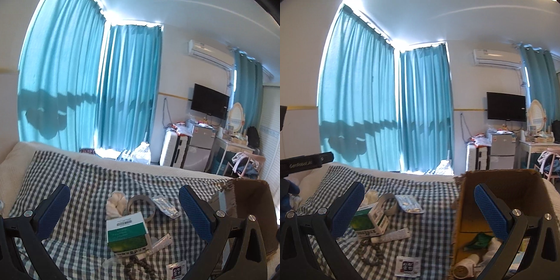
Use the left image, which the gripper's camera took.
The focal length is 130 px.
The camera sees the suitcase seen at (172, 148) at a depth of 1799 mm.
From where the picture was taken, the spot at pixel (45, 196) is about 295 mm away.
The range from the camera to the spot at pixel (125, 160) is 1750 mm.
The offset in depth of the spot at pixel (26, 84) relative to the spot at pixel (128, 190) is 135 mm.
